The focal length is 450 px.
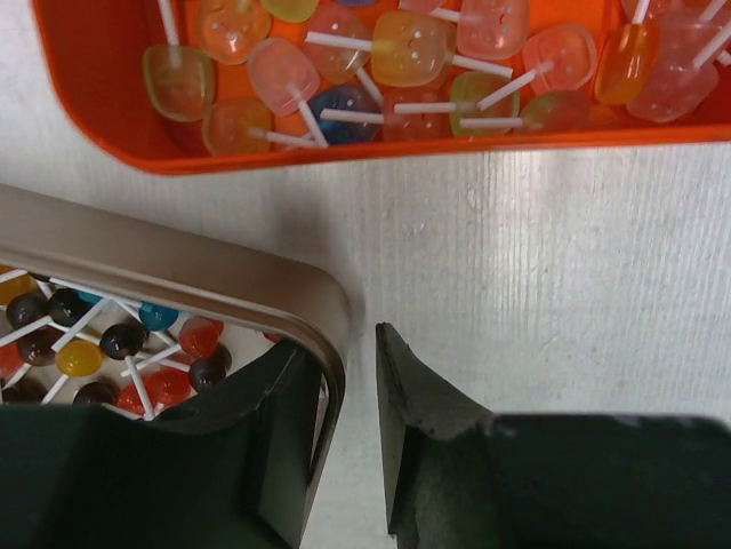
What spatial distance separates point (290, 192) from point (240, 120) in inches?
1.16

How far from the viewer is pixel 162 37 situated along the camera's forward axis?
0.142m

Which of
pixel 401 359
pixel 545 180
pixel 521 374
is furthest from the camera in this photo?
pixel 521 374

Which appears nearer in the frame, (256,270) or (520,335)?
(256,270)

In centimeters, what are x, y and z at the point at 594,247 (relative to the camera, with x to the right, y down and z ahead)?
(8.7, -1.2, 16.7)

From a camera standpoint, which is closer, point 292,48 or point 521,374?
point 292,48

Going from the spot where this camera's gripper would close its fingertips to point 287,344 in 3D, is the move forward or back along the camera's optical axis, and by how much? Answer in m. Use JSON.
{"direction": "back", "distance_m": 0.033}

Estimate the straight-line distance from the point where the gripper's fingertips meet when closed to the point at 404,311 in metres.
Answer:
0.034

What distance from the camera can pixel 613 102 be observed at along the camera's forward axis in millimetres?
141

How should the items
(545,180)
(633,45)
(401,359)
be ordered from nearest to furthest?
(401,359) → (633,45) → (545,180)

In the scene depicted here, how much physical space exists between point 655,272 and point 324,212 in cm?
12.7

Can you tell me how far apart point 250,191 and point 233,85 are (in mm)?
36

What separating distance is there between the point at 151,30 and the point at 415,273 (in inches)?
4.72

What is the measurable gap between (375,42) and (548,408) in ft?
0.506

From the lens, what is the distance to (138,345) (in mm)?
171

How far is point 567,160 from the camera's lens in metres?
0.159

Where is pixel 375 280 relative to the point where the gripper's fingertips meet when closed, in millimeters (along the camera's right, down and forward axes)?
(10, -17, 22)

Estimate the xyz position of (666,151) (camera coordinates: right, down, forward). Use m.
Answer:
(0.108, -0.046, 0.158)

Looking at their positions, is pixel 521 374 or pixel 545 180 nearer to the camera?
pixel 545 180

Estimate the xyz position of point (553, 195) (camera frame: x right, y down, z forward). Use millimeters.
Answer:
(69, -31, 162)

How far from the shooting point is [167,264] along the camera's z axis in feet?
0.426

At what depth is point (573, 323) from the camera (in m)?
0.175

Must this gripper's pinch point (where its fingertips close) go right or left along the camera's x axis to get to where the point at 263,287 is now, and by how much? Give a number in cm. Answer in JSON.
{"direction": "left", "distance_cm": 2.4}

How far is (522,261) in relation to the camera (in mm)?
169

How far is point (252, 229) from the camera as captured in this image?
6.54 inches

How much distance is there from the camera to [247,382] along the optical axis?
0.298 feet
